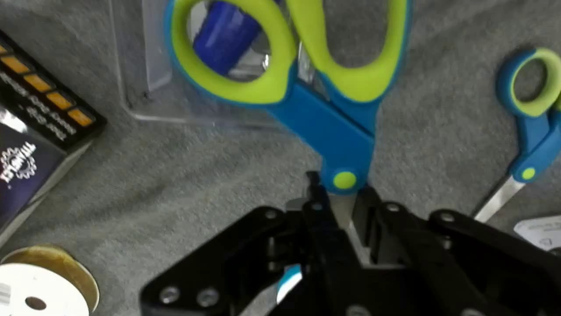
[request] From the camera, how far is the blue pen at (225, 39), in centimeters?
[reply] 17.3 centimeters
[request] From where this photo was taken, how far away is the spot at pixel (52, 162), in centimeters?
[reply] 20.8 centimeters
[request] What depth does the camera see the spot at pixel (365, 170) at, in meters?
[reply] 0.143 meters
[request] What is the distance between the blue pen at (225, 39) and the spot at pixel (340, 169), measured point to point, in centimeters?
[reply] 9.4 centimeters
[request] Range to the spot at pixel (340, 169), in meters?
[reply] 0.141 meters
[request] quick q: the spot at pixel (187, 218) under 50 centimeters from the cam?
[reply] yes
